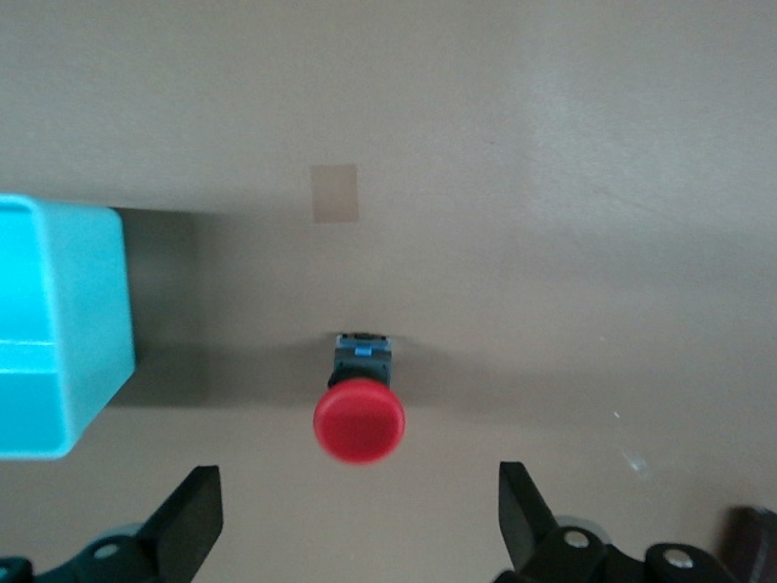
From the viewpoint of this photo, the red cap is 19.5 centimeters away.
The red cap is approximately 3.7 centimeters in width.
